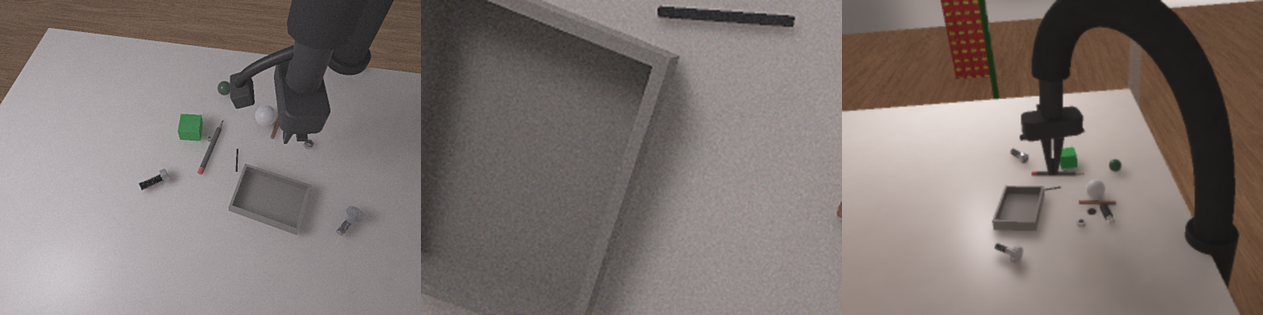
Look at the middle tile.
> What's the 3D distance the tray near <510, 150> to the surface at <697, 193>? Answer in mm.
73 millimeters
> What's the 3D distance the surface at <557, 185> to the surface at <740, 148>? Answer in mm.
73 millimeters
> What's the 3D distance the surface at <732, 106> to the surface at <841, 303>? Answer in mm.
93 millimeters
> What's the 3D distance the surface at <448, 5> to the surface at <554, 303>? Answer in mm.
119 millimeters
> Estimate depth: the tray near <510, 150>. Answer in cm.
19.6 centimeters
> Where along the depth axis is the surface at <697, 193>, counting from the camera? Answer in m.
0.185 meters
